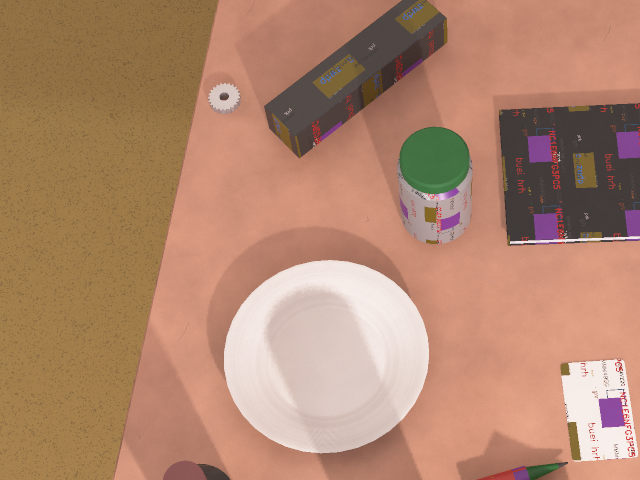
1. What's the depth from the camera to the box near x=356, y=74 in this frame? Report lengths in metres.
1.25 metres
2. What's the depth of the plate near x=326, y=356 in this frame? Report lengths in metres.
1.18 metres
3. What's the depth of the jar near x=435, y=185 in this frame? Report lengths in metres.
1.12 metres
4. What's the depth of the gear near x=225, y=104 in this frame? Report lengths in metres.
1.29 metres
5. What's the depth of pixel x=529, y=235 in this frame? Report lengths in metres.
1.20 metres
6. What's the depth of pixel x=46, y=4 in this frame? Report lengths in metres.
2.31 metres
